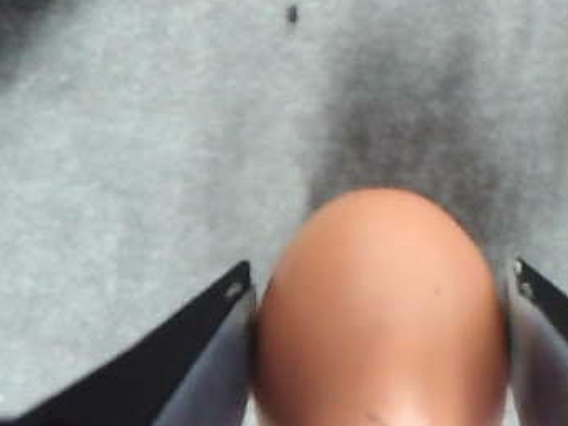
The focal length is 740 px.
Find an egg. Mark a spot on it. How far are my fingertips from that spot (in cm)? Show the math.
Where the fingertips would meet: pixel (380, 281), depth ≈ 13.4 cm
Egg: pixel (380, 345), depth ≈ 10.4 cm
Ahead = object depth - fingertip depth = 10.4 - 13.4 = -3.0 cm
Right of the fingertips ≈ 0.0 cm
Down from the fingertips ≈ 0.3 cm
Straight-line distance = √(ahead² + right² + down²) = √((-3.0)² + 0.0² + 0.3²) = 3.0 cm
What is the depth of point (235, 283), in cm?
11.8
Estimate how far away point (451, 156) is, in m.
0.147
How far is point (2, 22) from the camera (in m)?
0.158
